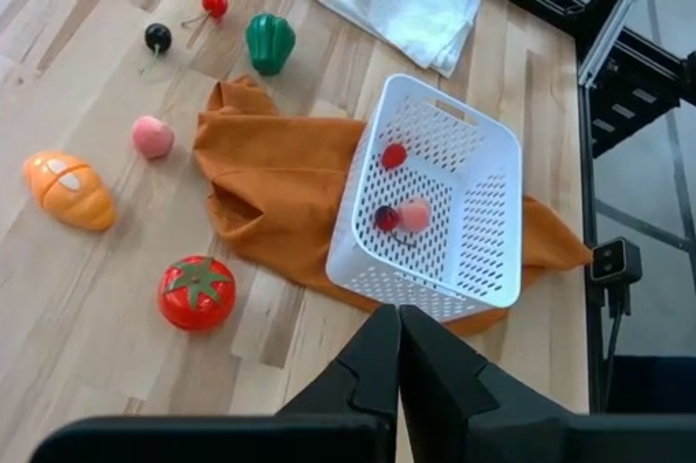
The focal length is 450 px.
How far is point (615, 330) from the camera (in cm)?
49.5
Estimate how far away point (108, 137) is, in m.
0.37
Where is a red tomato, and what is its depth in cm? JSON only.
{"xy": [197, 291], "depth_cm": 30.7}
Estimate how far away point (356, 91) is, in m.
0.50
